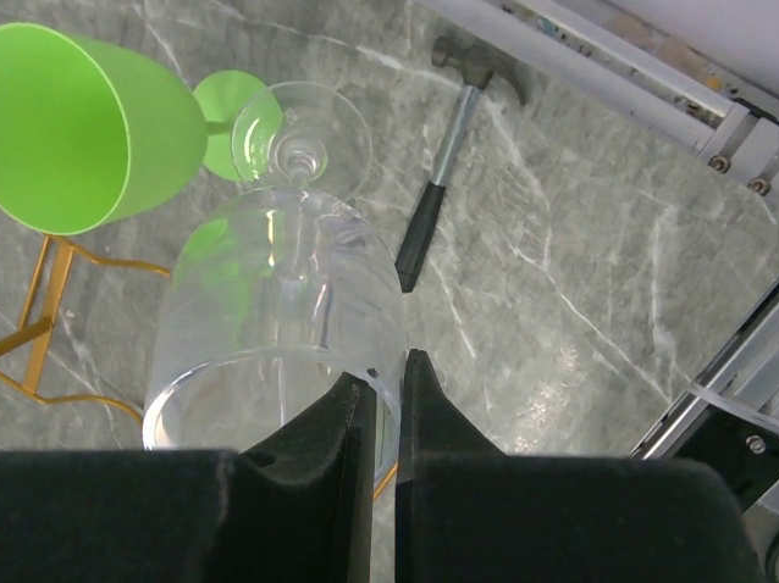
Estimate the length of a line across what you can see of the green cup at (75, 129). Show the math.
True size ≈ 8.4 cm
Edge pixels: (48, 232), (99, 42)
Apparent size = √((99 - 48)² + (232 - 42)²) = 197 px
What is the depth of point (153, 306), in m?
0.431
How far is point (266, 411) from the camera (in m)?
0.139
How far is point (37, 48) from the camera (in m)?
0.216
